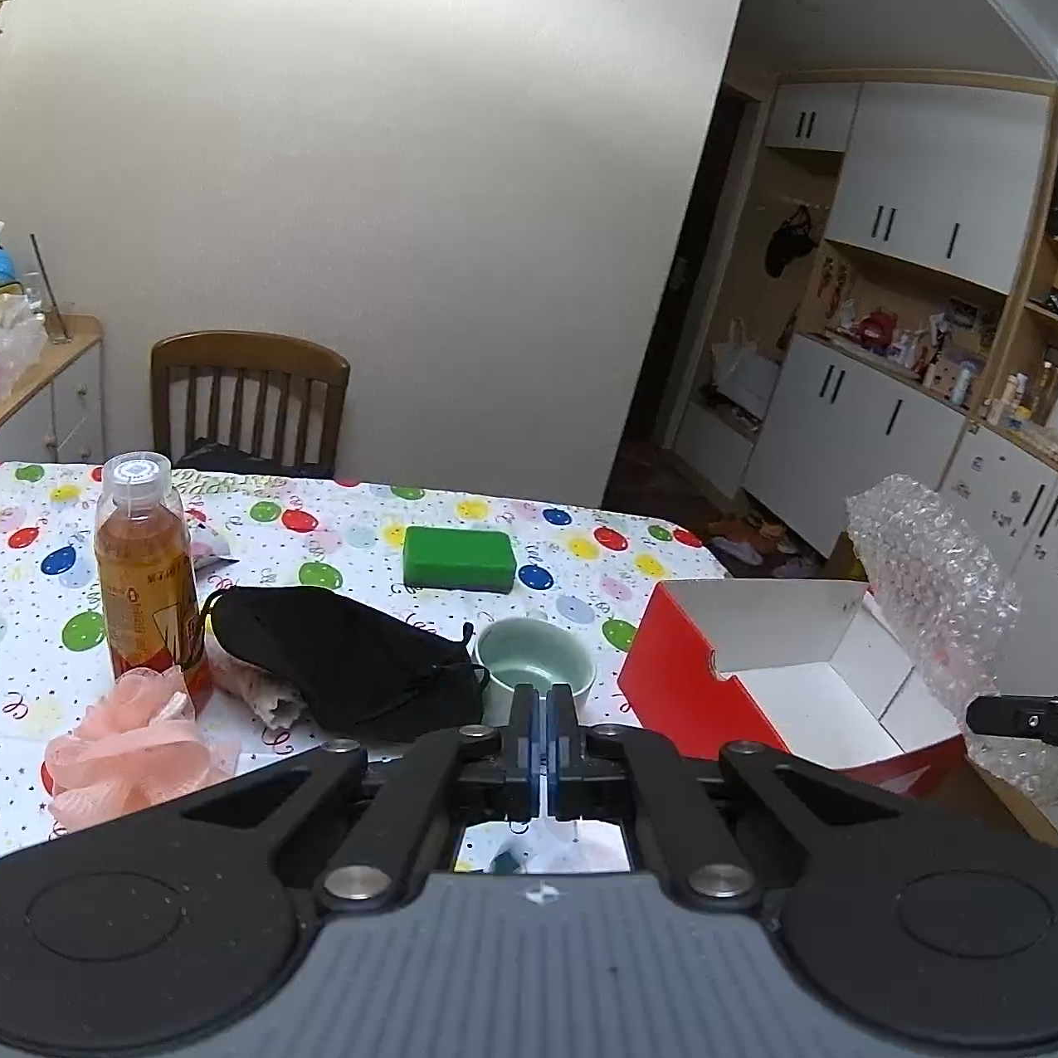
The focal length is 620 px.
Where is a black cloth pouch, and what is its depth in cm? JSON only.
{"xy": [372, 677], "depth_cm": 40.1}
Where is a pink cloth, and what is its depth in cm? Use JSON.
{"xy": [138, 752], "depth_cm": 24.6}
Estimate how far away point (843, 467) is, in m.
2.18
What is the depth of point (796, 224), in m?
2.64
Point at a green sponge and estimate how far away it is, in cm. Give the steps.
Location: (437, 557)
Edges: (404, 555), (515, 562)
Size in the image = sqrt((515 - 404)^2 + (562 - 555)^2) = 111 px
Actual size ≈ 10.4 cm
Distance from the camera = focal length * actual size / size in the image = 620 * 10.4 / 111 = 58.1 cm
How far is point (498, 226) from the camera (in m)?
1.17
